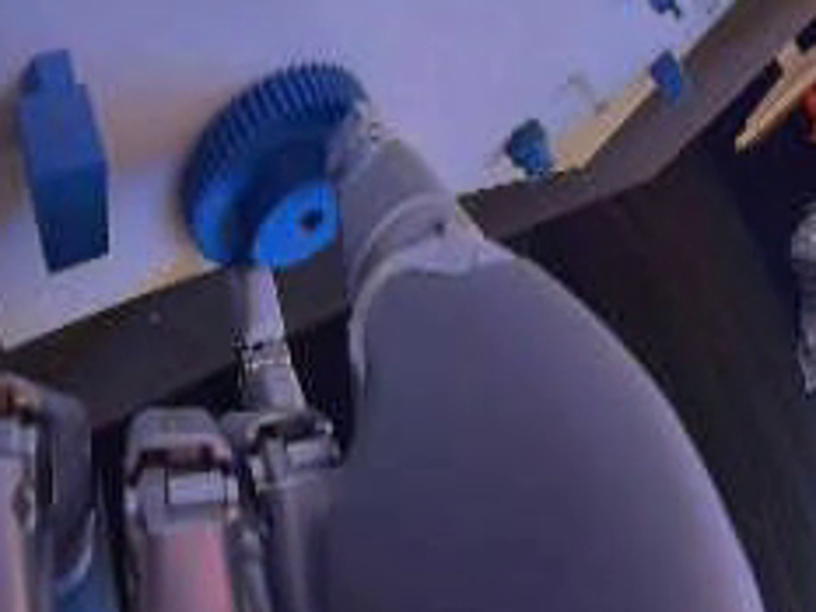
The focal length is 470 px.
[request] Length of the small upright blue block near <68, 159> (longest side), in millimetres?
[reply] 32 mm
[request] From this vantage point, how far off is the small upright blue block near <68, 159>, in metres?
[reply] 0.063 m
